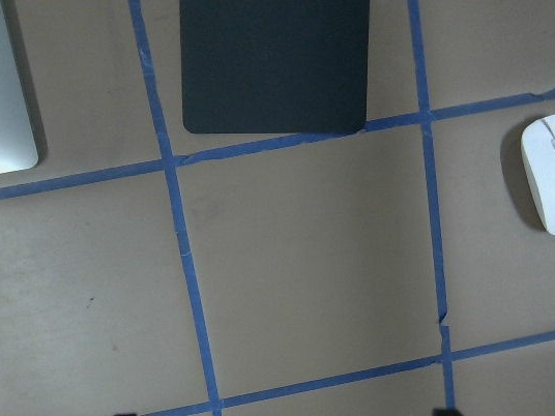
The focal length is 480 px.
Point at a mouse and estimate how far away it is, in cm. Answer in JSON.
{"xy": [549, 139], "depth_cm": 43.5}
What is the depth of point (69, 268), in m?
0.44
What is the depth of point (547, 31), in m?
0.44
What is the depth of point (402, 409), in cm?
49.6
